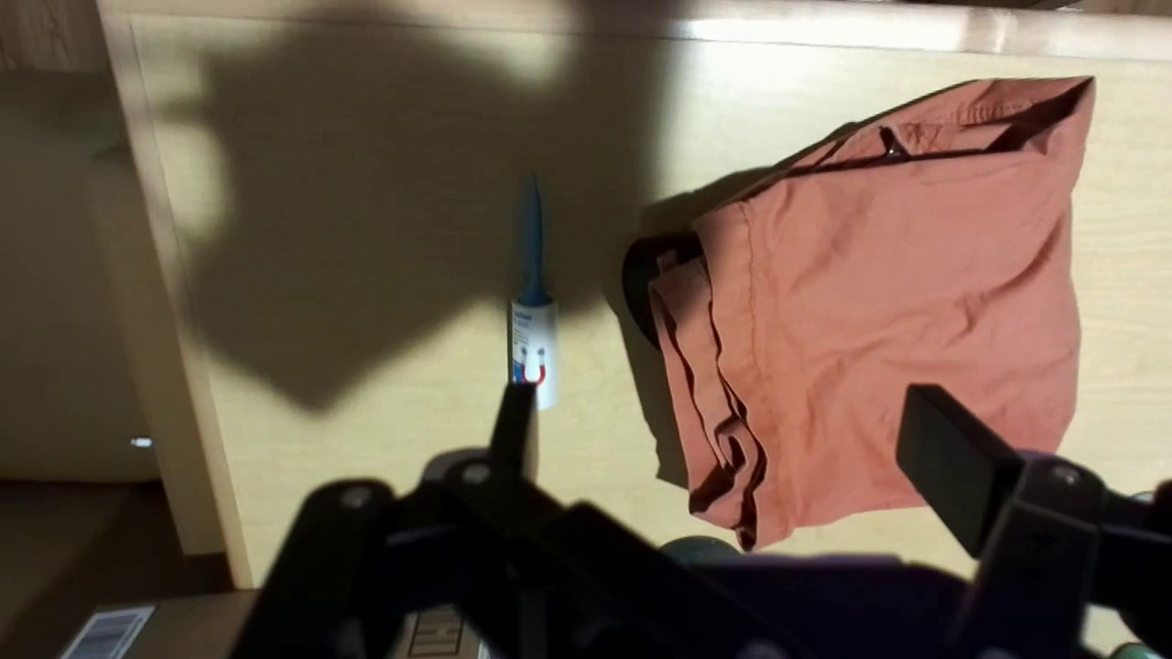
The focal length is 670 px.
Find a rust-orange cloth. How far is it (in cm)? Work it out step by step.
Location: (876, 282)
Opposite edges: (666, 366), (1070, 261)
Apparent span = √((1070 - 666)² + (366 - 261)²) = 417 px
Actual span ≈ 27.6 cm
Distance from the camera = focal length × actual span / apparent span = 670 × 27.6 / 417 = 44.3 cm
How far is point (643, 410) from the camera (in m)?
0.519
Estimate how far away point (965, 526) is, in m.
0.134
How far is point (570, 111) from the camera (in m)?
0.423
